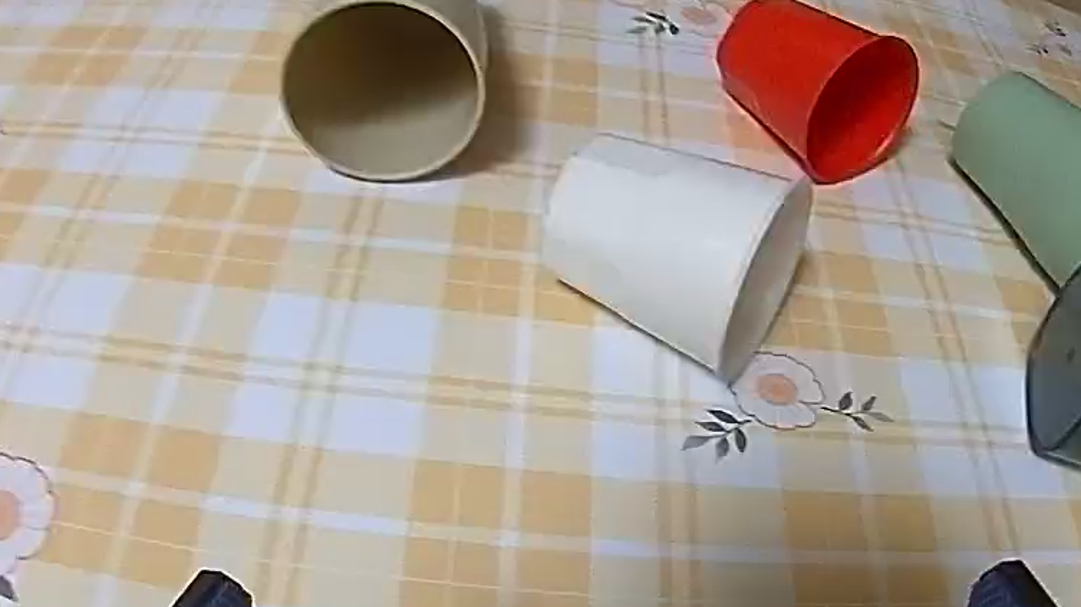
**To widen the gap between the beige plastic cup at (384,75) and the white cup at (686,243), which way in the picture should the beige plastic cup at (384,75) be slid, left or right?**
left

**Assuming the lens faces south, is the beige plastic cup at (384,75) east or west of the white cup at (686,243)?**
east

**If someone viewed this photo upside down, would the beige plastic cup at (384,75) look lower than the white cup at (686,243) to them?**
yes

